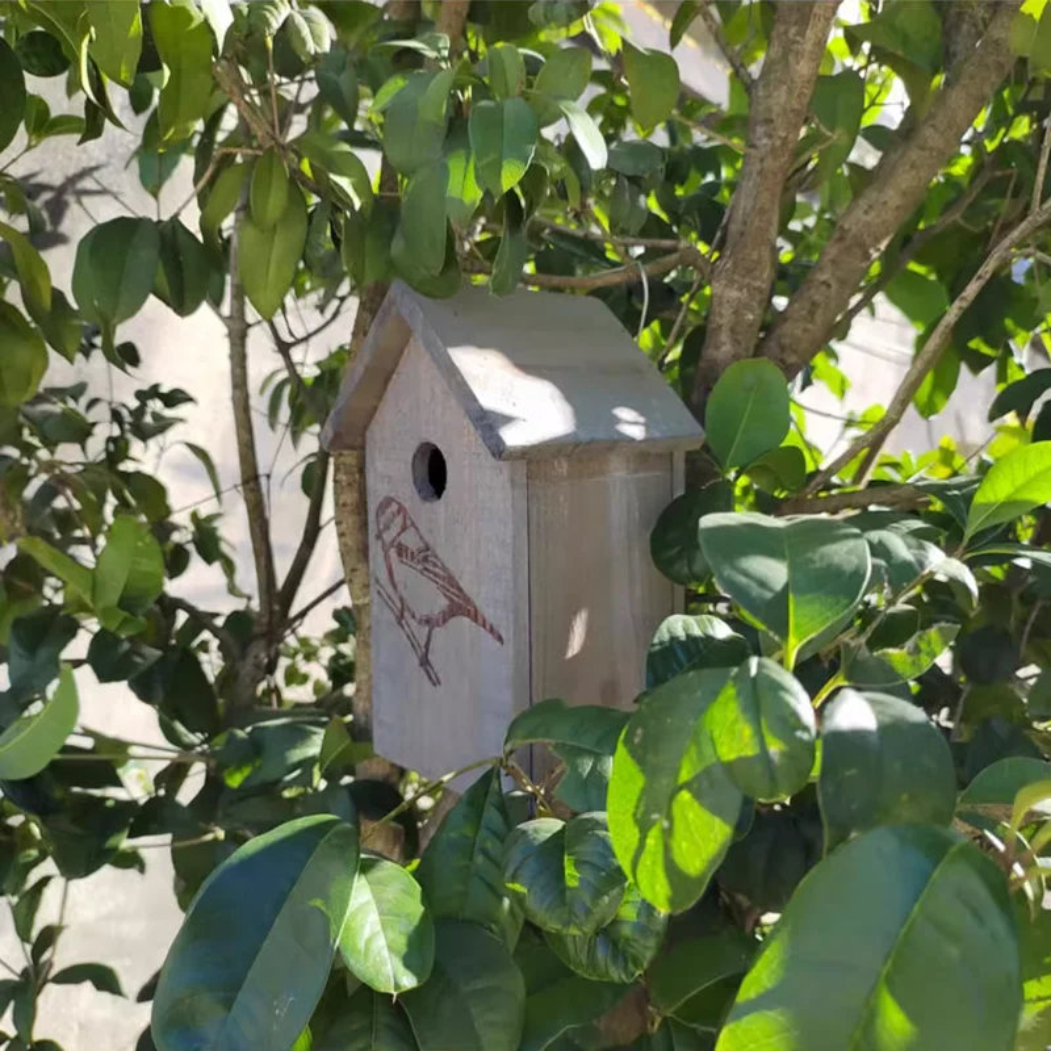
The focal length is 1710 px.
The longest visible dimension of the birdhouse roof at pixel (520, 373) is 16.4 cm.
The estimated width of the birdhouse at pixel (506, 513) is 14.0 cm.
The birdhouse roof at pixel (520, 373) and the thick branch at pixel (246, 432) differ in depth, and the closer of them is the birdhouse roof.
The longest visible dimension of the birdhouse at pixel (506, 513) is 22.8 cm.
